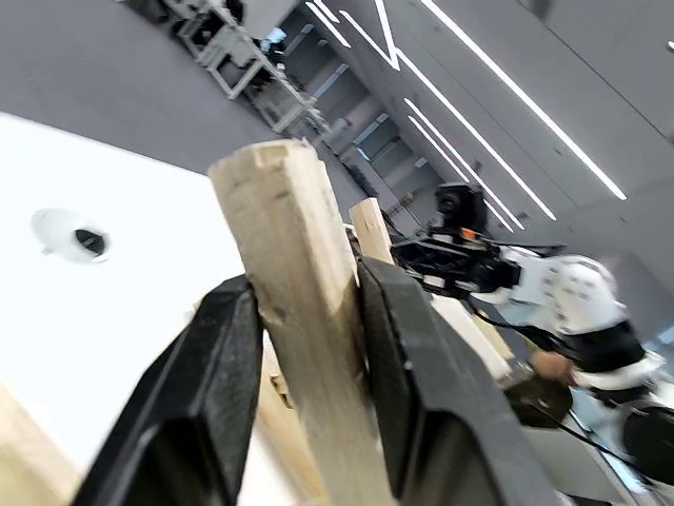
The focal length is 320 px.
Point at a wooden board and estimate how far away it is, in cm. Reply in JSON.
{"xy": [275, 194], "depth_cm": 7.2}
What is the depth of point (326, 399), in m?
0.08
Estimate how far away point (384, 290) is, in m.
0.07
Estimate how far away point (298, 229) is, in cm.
7.3
